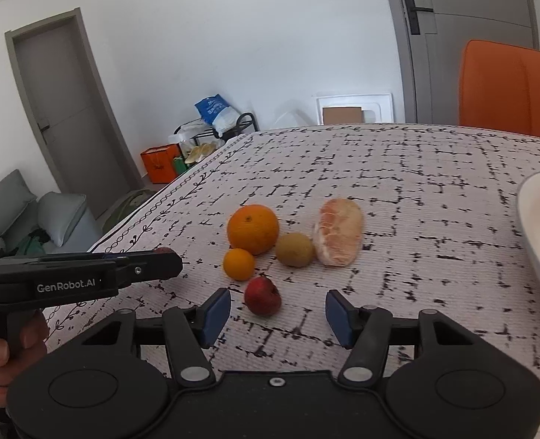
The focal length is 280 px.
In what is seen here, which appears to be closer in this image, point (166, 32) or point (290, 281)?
point (290, 281)

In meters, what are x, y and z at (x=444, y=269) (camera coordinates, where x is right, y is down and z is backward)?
(0.121, 0.034, -0.163)

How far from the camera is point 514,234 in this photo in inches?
6.31

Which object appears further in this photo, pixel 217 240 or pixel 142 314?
pixel 217 240

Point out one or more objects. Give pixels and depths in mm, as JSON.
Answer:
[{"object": "brownish-green fruit", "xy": [294, 249], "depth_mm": 197}, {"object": "small red apple", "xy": [262, 295], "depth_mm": 168}]

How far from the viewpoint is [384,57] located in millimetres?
1263

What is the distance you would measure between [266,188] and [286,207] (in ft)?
0.18

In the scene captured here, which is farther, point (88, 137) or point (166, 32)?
point (88, 137)

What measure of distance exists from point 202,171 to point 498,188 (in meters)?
0.40

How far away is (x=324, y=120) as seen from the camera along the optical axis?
160.2cm

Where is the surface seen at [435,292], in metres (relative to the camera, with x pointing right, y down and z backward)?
(0.106, 0.046, -0.151)

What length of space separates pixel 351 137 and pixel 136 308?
358mm

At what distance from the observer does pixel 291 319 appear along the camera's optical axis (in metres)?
0.17

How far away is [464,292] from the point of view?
143 millimetres

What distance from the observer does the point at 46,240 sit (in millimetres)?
1379

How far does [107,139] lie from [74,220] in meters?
1.38

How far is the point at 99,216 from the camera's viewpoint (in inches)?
92.98

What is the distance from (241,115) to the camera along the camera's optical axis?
1738 millimetres
